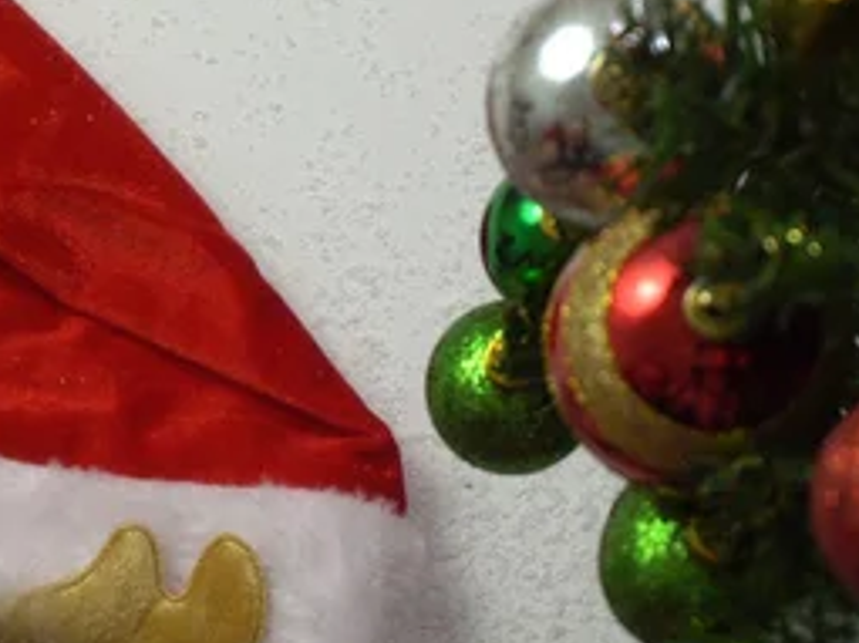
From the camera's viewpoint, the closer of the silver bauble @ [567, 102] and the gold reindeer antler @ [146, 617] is the silver bauble.
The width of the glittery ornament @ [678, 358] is six centimetres.
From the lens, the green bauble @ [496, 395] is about seventy centimetres away.
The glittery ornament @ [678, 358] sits fifty-six centimetres from the camera.
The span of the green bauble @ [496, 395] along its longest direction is four centimetres.
